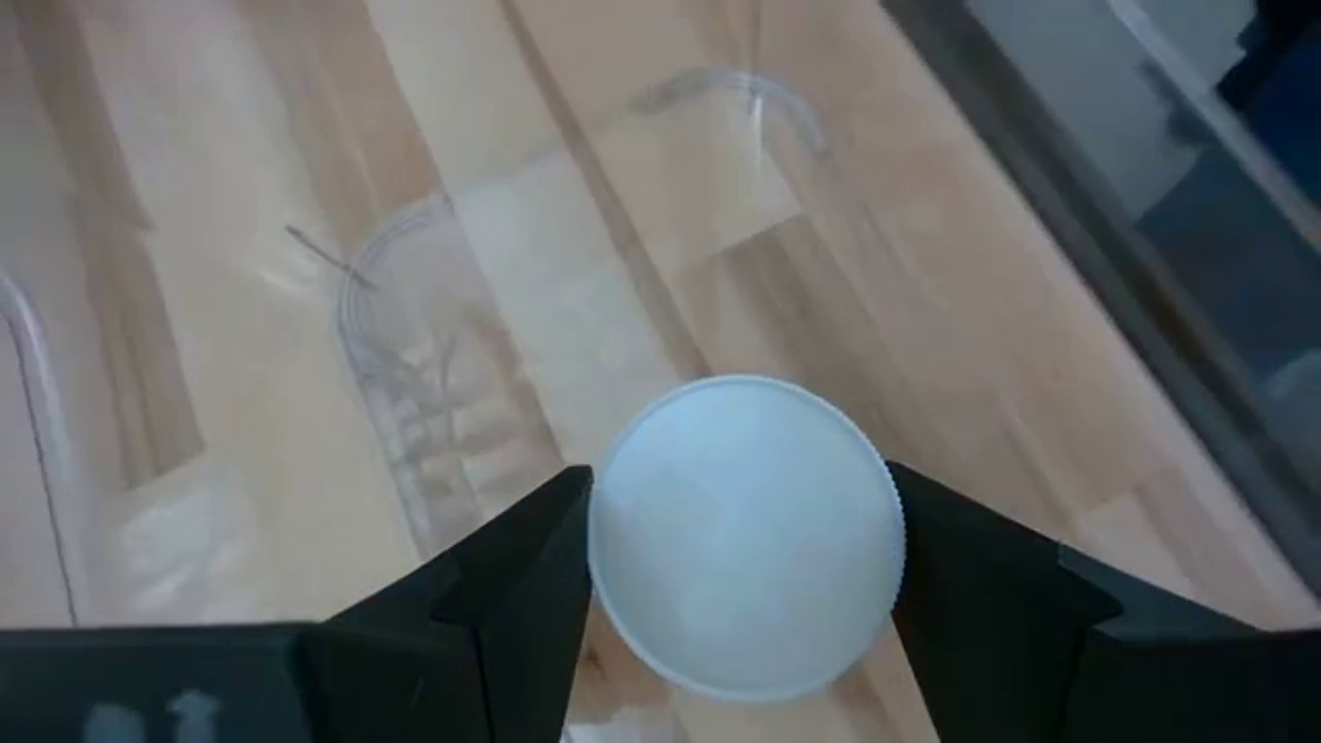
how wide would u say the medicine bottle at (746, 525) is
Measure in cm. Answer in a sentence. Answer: To fit around the medicine bottle at (746, 525), the fingers should spread 4.3 centimetres.
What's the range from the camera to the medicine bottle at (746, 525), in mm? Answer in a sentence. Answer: From where the picture was taken, the medicine bottle at (746, 525) is about 92 millimetres away.
